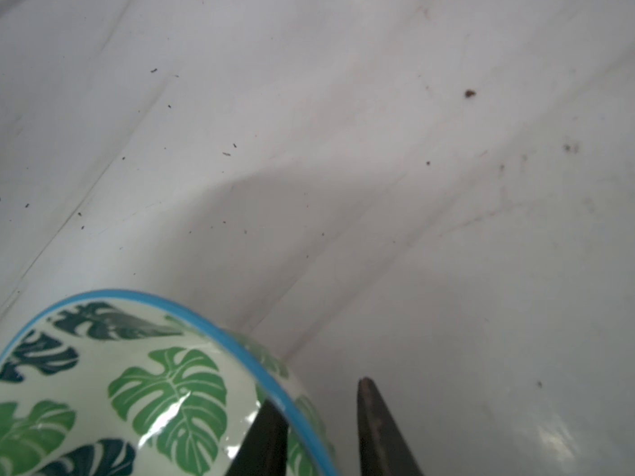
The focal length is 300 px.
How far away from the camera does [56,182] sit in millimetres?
162

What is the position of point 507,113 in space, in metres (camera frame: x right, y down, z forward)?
(0.062, -0.038, 0.096)

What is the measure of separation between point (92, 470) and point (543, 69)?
19.7 centimetres

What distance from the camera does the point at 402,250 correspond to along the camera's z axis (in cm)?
10.6

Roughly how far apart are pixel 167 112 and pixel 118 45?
0.05 meters

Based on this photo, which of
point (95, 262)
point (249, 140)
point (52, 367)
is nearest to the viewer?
point (52, 367)

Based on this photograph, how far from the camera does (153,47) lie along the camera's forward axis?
14.4cm

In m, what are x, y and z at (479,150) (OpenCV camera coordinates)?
(0.054, -0.028, 0.099)

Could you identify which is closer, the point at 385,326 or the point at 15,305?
the point at 385,326

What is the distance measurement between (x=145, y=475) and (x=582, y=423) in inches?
5.82

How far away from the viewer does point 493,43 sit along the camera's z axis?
98mm

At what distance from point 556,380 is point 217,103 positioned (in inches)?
6.12

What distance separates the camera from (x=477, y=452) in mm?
99

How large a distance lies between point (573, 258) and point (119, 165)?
7.40 inches

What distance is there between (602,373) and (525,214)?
47 mm

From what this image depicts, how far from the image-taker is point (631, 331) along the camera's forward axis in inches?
3.40

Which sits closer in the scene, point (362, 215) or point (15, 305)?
point (362, 215)

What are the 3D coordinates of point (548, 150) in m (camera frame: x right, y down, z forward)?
(0.072, -0.026, 0.093)

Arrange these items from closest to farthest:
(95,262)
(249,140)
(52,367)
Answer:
(52,367) < (249,140) < (95,262)

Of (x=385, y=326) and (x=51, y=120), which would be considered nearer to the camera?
(x=385, y=326)

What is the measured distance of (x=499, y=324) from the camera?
97mm

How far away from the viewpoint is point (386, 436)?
0.07 metres

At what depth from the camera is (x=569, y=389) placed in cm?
9.1
